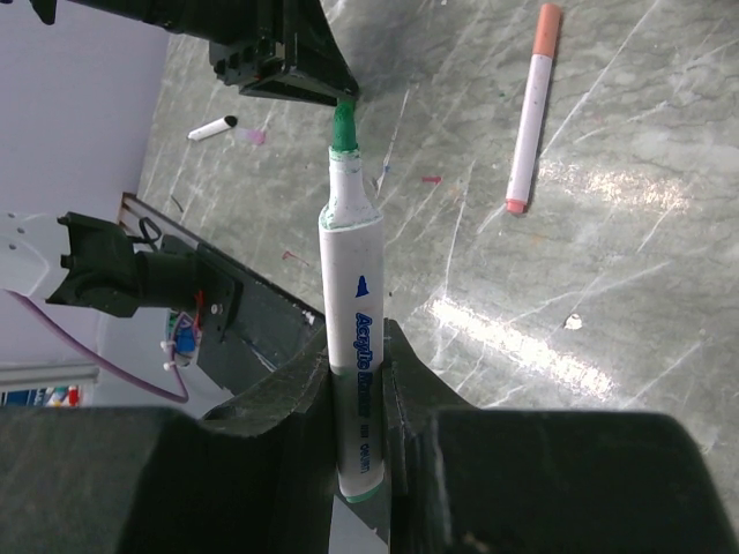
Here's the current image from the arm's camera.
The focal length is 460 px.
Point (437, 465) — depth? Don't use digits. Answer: three centimetres
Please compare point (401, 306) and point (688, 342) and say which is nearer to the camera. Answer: point (688, 342)
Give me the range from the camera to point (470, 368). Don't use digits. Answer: twenty-nine centimetres
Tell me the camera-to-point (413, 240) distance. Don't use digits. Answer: thirty-three centimetres
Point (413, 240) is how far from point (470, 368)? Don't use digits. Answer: ten centimetres
